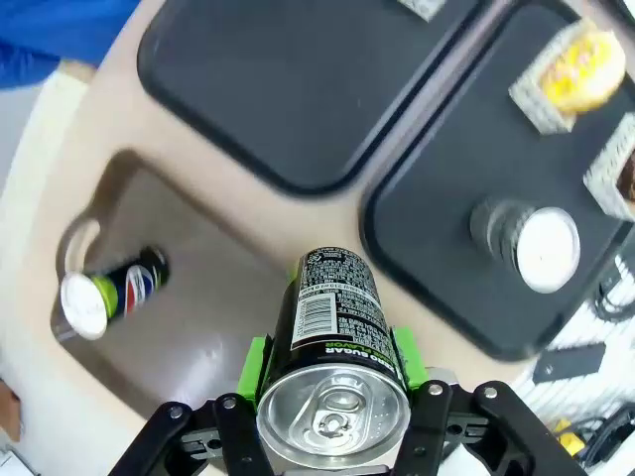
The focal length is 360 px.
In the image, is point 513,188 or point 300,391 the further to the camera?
point 513,188

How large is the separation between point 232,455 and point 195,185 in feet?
0.973

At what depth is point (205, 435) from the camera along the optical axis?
9.3cm

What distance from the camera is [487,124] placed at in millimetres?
296

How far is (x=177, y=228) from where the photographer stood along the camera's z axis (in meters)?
0.345

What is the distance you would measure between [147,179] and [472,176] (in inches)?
12.56

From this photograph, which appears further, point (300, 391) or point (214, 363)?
point (214, 363)

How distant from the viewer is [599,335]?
489 mm

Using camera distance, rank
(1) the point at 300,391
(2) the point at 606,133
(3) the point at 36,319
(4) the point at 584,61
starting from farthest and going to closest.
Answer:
(3) the point at 36,319
(2) the point at 606,133
(4) the point at 584,61
(1) the point at 300,391

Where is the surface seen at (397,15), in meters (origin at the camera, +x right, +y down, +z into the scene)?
(0.073, -0.209, 0.279)

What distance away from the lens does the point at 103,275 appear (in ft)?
0.833

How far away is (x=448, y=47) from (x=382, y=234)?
0.189 m

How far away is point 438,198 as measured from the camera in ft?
1.041

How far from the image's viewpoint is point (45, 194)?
1.165 ft

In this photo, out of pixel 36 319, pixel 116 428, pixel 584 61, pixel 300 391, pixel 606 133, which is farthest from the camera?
pixel 116 428

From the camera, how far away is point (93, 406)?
1.407 ft

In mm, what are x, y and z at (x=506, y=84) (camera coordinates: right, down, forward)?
(178, -149, 284)

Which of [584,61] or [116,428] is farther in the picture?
[116,428]

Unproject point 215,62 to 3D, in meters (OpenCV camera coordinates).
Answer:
(-0.096, -0.171, 0.303)

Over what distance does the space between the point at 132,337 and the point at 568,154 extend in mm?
524

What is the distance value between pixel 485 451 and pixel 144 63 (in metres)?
0.400

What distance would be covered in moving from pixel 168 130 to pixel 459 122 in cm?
27.9

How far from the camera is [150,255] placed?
32.9 centimetres
